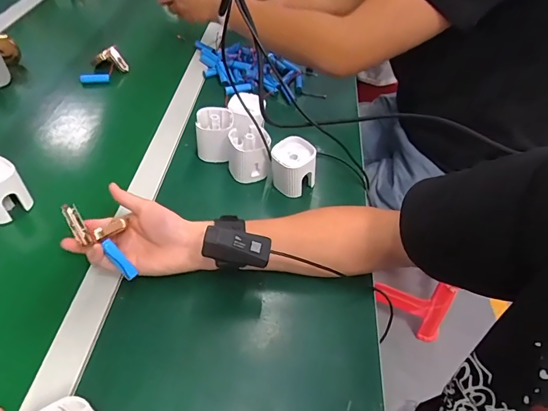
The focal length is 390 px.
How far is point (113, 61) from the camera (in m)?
0.714
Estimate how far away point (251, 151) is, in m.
0.534
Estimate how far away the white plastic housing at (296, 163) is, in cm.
55.0
